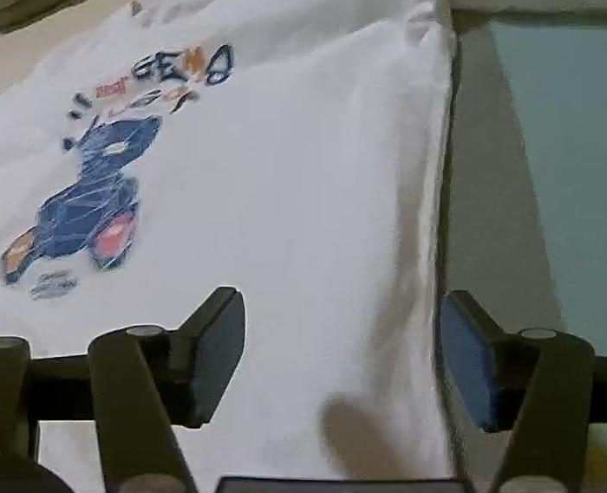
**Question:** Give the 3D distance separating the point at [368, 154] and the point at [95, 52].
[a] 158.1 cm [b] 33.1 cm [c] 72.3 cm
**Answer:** b

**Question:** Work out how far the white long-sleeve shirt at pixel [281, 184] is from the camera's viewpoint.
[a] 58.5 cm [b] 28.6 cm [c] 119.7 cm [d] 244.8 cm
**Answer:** b

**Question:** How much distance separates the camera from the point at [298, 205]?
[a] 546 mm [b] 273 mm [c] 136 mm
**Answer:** b

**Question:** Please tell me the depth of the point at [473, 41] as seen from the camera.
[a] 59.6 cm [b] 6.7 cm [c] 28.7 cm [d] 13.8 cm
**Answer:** c

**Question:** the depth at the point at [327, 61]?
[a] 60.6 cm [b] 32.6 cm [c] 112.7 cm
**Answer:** b

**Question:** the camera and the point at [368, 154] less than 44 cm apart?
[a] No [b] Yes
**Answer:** b

